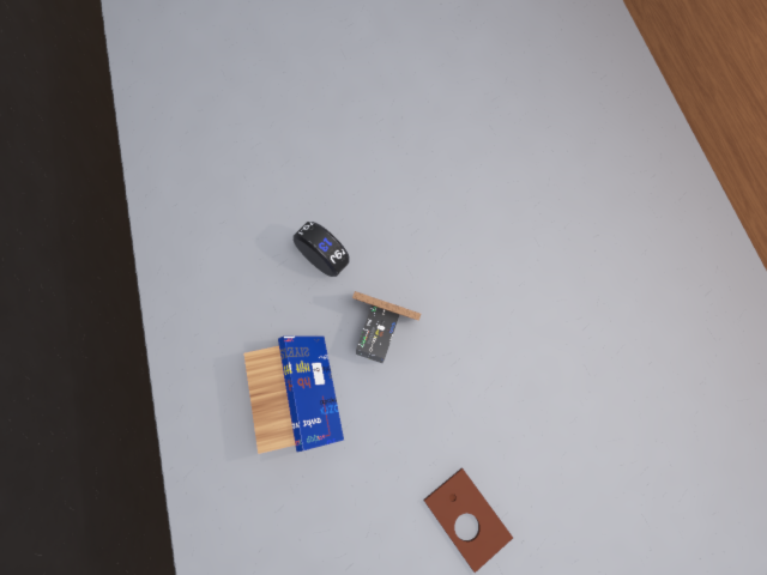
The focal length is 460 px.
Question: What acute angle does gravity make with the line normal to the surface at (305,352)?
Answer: Roughly 48°.

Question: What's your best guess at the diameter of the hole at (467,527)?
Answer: Roughly 3.4 centimeters.

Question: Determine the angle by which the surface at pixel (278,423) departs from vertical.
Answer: Roughly 90°.

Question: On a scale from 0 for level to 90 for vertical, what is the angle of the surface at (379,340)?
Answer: Roughly 0°.

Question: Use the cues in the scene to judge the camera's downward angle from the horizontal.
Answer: Roughly 73°.

